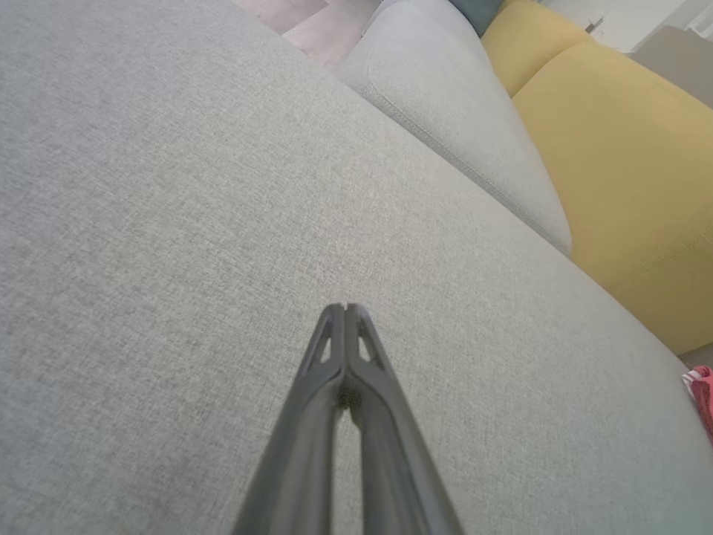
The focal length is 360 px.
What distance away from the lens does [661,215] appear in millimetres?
681

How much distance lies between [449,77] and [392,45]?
0.139m

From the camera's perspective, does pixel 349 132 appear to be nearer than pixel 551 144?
Yes

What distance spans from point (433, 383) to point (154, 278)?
0.153 metres

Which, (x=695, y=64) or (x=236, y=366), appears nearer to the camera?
(x=236, y=366)

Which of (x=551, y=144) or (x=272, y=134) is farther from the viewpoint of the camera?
(x=551, y=144)

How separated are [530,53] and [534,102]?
1.318 ft

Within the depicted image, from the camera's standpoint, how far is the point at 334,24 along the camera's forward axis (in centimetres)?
188.8

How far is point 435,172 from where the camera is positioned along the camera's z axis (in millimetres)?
385

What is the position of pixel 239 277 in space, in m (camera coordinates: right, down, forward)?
(-0.056, 0.005, 0.172)

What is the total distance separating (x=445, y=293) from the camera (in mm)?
255

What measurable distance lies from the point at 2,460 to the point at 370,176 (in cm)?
26.1

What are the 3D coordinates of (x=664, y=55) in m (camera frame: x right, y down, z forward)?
(1.180, -0.815, 1.397)

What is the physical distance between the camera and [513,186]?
2.218 feet

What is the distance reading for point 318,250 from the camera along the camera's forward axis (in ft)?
0.690

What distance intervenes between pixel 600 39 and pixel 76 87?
2366mm

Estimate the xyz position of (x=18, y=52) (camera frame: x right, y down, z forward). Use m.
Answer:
(-0.176, -0.113, 0.177)

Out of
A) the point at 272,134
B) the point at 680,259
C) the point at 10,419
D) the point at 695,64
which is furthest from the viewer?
the point at 695,64

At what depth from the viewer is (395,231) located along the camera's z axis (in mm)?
263

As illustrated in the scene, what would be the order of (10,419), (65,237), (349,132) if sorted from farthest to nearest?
(349,132)
(65,237)
(10,419)

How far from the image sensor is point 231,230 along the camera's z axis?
184 millimetres

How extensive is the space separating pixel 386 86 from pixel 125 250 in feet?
1.835

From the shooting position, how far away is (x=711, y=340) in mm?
731
